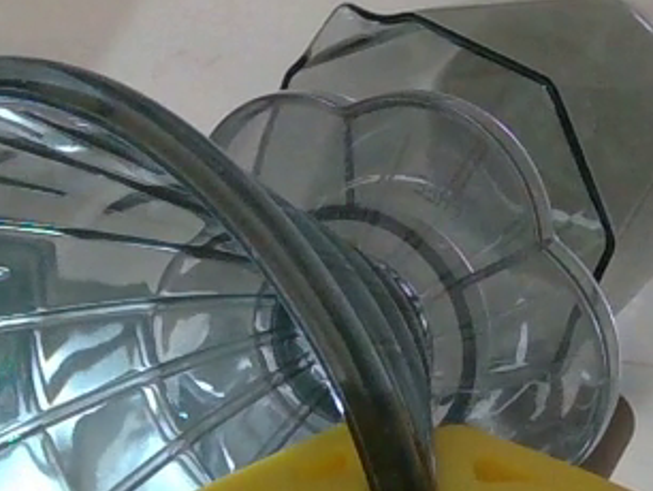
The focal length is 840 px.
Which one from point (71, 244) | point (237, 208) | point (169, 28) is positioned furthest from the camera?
point (169, 28)

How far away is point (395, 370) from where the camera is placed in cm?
8.2

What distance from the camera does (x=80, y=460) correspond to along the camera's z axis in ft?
0.51

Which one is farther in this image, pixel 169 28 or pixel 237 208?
pixel 169 28

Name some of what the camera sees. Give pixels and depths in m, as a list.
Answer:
- grey server [596, 114]: 0.238 m
- smoky dripper [52, 359]: 0.154 m

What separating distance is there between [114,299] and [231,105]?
6.80 inches

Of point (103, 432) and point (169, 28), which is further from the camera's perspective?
point (169, 28)

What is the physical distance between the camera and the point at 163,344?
0.502ft

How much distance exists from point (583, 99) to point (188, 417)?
0.492ft

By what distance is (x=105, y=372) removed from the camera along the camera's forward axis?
0.15 metres

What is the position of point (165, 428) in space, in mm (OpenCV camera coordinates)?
(-28, 31, 153)

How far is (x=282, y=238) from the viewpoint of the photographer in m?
0.08

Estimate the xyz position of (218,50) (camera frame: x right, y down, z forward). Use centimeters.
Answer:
(-4.0, -7.3, 31.2)

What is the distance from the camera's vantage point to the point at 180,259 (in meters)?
0.15

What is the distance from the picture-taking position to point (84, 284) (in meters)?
0.15

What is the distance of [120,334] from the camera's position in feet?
0.51
